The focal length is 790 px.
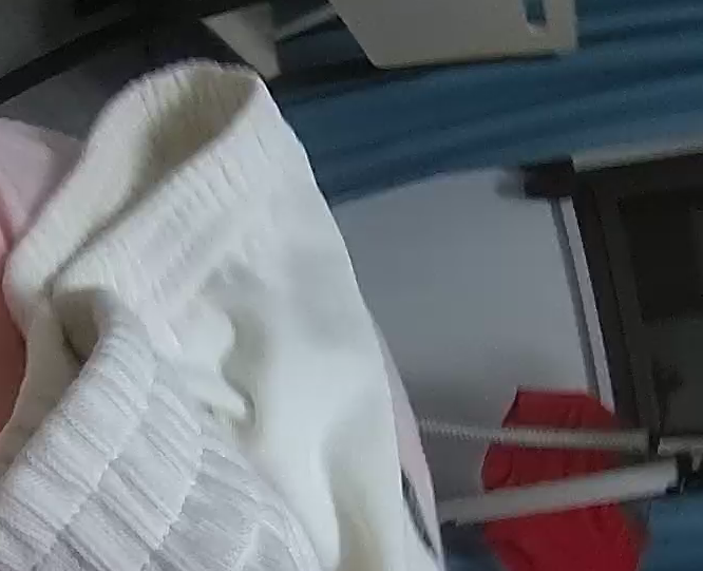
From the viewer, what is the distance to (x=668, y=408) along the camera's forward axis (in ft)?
5.45

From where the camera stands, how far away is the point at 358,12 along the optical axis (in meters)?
1.17

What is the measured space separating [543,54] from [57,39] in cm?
95.0

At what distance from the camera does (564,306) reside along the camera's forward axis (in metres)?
1.70

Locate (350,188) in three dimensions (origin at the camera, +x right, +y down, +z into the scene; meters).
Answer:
(0.001, -0.220, 1.764)

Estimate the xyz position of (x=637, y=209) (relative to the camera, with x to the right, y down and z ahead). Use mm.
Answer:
(656, -197, 1734)

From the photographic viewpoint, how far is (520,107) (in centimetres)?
166.6

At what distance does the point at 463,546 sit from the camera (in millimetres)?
1436

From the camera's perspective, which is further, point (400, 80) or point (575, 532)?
point (400, 80)

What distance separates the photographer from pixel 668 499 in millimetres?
1459

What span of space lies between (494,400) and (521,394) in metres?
0.26

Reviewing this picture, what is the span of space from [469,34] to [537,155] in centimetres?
47.0

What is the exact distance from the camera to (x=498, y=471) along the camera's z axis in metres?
1.35

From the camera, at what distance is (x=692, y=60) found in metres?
1.58

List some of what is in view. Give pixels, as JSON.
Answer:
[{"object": "white sweater", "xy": [176, 381]}]

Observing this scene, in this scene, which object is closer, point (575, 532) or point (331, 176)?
point (575, 532)

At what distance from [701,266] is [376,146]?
78.7 cm
